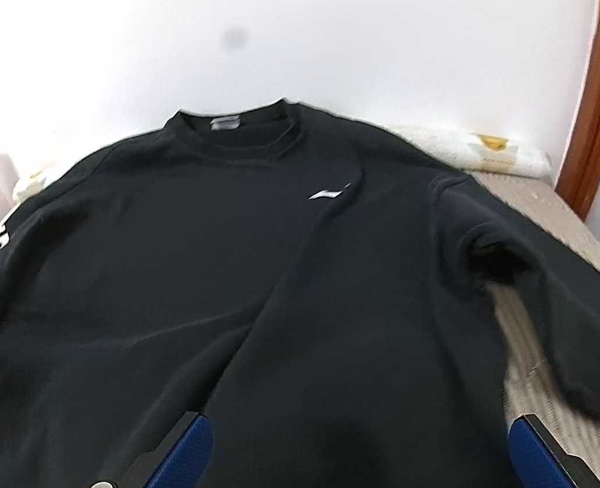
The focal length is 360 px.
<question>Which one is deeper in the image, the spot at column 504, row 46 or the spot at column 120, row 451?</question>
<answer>The spot at column 504, row 46.</answer>
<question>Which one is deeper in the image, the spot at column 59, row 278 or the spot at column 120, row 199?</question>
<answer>The spot at column 120, row 199.</answer>
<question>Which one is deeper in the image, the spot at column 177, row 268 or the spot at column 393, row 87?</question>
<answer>The spot at column 393, row 87.</answer>
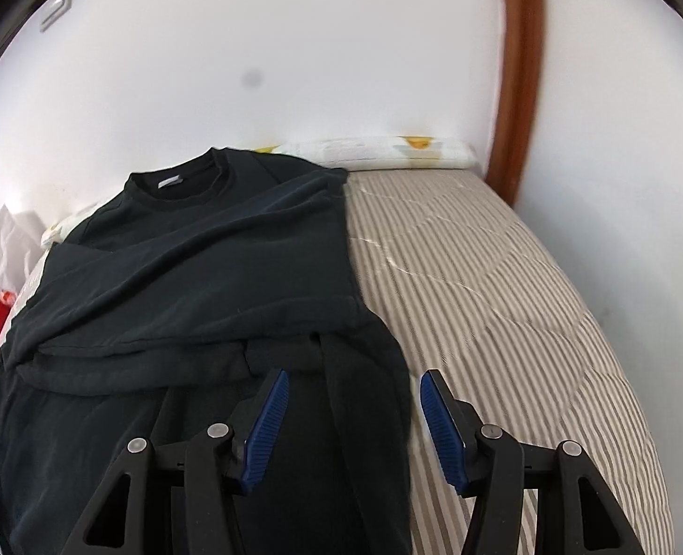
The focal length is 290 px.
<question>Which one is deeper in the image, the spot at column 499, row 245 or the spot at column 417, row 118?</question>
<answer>The spot at column 417, row 118.</answer>
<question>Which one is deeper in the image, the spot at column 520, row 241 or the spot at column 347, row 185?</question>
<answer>The spot at column 347, row 185.</answer>
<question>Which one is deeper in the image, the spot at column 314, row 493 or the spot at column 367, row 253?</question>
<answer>The spot at column 367, row 253.</answer>
